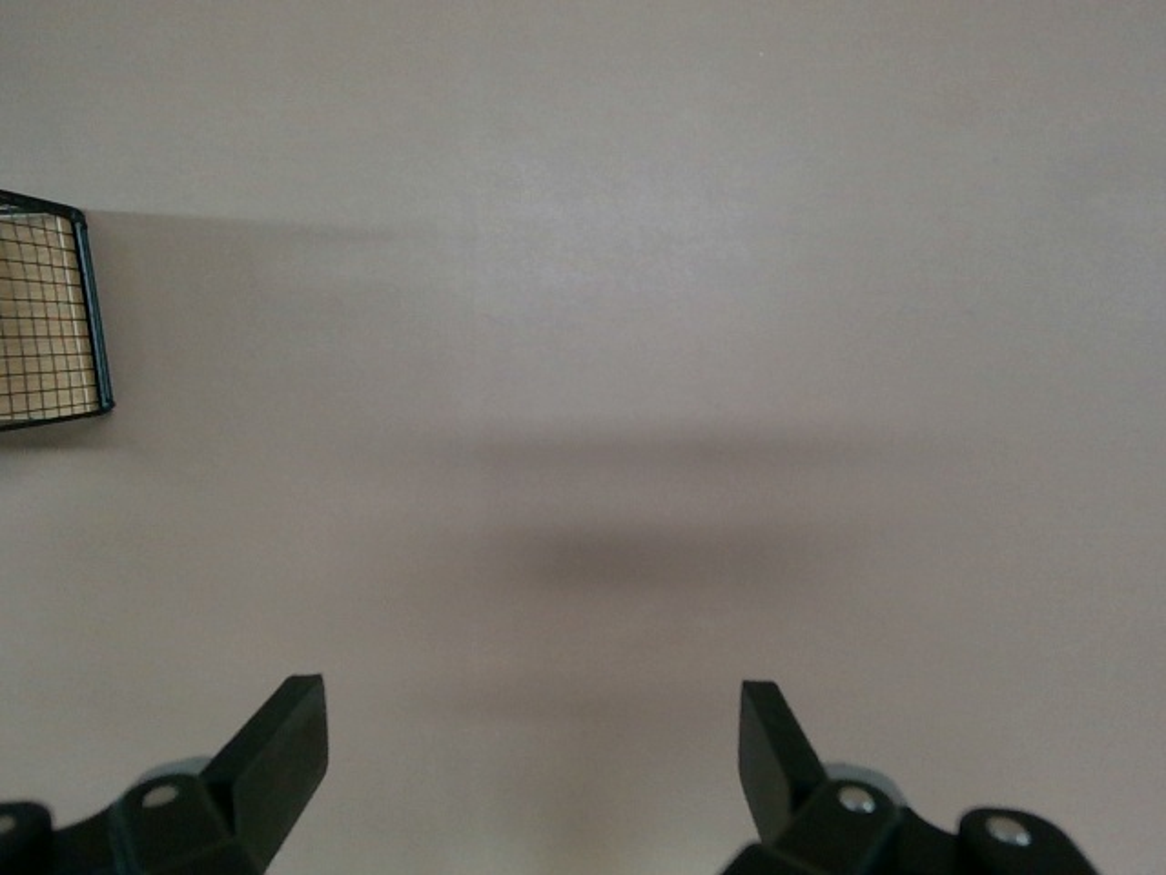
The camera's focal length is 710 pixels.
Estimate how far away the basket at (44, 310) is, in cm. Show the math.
Real size ~ 16.1 cm
Edge pixels: (57, 203), (57, 422)
Apparent size = 422 - 203 = 219 px
Distance from the camera = focal length * real size / apparent size = 710 * 16.1 / 219 = 52.2 cm
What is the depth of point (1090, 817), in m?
0.58
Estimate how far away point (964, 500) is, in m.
0.54
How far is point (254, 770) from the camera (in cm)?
11.6
